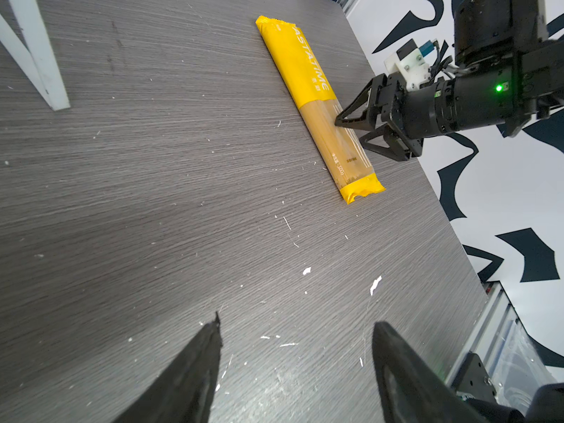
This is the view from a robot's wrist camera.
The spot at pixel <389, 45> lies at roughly 21.7 in from the camera.
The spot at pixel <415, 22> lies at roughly 19.5 in from the camera.
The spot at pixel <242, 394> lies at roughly 8.2 in from the camera.
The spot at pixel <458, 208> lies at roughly 20.5 in from the camera.
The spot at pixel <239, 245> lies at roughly 9.7 in from the camera.
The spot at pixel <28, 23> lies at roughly 5.8 in from the camera.
